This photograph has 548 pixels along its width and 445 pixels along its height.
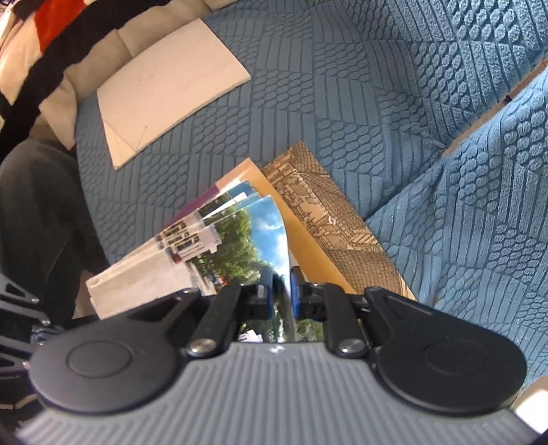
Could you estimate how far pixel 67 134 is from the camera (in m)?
0.270

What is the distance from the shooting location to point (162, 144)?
26.0 centimetres

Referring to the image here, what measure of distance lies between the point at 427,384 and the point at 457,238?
0.726ft

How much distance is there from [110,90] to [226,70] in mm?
195

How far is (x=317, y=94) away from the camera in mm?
248

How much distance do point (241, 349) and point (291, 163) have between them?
194mm

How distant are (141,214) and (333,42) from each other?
29.9 cm

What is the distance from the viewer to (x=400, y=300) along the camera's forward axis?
0.074 m

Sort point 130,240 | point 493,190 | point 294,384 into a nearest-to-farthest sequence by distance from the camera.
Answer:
point 294,384, point 493,190, point 130,240

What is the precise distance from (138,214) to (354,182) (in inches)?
9.04

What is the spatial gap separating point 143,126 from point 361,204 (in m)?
0.264

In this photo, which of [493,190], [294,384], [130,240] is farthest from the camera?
[130,240]

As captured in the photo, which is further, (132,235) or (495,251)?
(132,235)

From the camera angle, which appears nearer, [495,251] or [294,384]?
[294,384]

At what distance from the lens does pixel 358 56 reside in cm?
24.2

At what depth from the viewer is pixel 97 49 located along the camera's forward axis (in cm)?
24.0

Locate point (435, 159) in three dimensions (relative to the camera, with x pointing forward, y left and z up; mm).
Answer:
(211, -153, 52)

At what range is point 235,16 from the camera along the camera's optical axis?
11.05 inches

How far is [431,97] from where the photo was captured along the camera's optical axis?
192 millimetres

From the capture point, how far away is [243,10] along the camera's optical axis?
0.920 feet

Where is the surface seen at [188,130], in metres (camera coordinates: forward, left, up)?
(0.258, 0.100, 0.091)

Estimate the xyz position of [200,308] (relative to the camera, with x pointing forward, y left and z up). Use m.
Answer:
(0.079, 0.027, -0.032)
